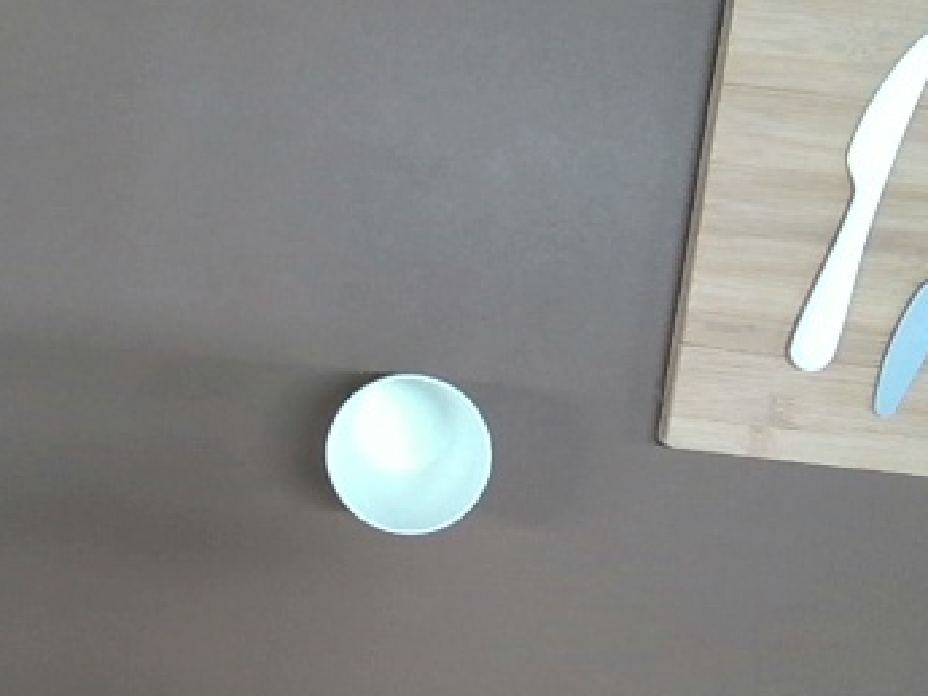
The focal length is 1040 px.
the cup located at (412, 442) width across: 79 mm
